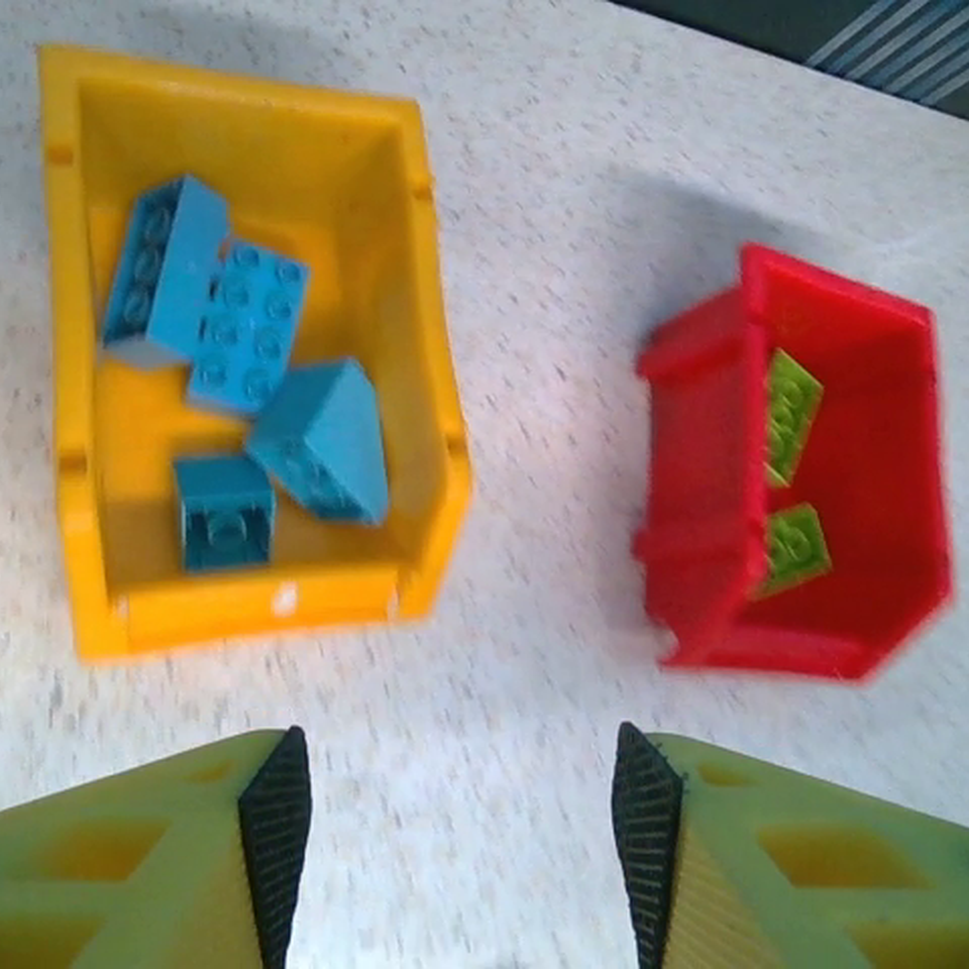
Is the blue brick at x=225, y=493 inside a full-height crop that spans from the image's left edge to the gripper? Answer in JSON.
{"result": "yes"}
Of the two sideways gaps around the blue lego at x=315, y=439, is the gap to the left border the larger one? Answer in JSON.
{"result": "no"}
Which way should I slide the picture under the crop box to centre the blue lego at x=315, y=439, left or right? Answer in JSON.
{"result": "right"}
